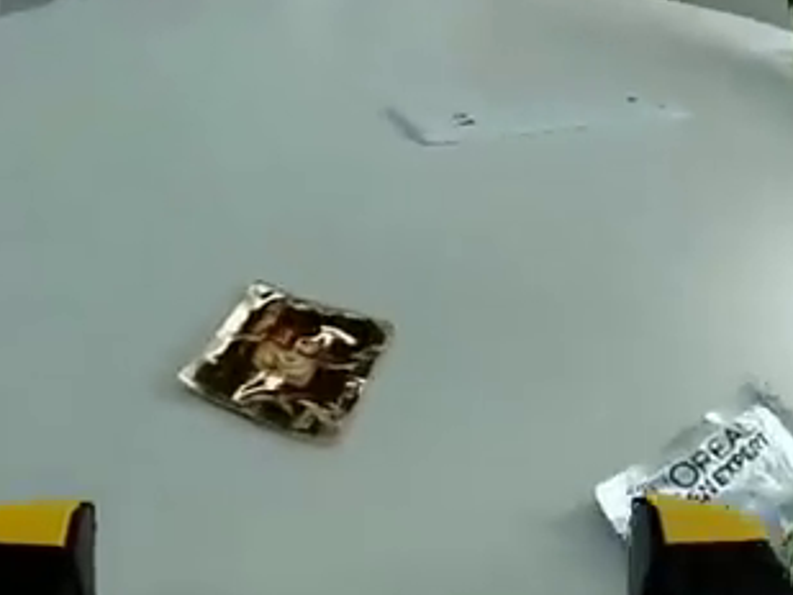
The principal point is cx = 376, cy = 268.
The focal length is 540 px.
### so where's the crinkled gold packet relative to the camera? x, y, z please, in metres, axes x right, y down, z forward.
(-0.031, 0.039, 0.202)

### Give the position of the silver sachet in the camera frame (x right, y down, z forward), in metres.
(0.131, 0.080, 0.163)

